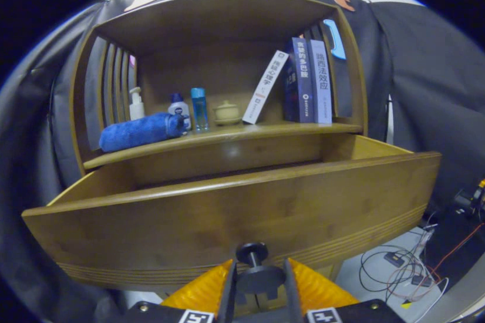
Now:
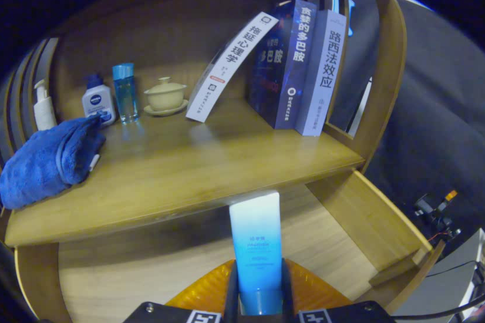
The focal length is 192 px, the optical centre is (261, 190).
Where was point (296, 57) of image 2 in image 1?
[302, 75]
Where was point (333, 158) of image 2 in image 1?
[337, 126]
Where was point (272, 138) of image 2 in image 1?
[298, 126]
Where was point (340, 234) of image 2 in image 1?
hidden
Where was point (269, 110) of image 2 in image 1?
[296, 114]
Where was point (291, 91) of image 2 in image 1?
[305, 96]
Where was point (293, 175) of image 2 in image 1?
[307, 129]
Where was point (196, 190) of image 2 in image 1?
[249, 133]
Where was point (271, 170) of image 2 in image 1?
[294, 129]
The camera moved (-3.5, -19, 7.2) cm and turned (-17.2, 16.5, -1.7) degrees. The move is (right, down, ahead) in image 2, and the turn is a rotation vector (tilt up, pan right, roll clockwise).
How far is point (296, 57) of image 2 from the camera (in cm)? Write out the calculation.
Match in image 1: (302, 75)
Lens distortion: too large to triangulate
Depth by eye ≈ 19.9 cm
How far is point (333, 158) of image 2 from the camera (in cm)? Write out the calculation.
Match in image 1: (337, 126)
Lens distortion: too large to triangulate
Depth by eye ≈ 23.7 cm
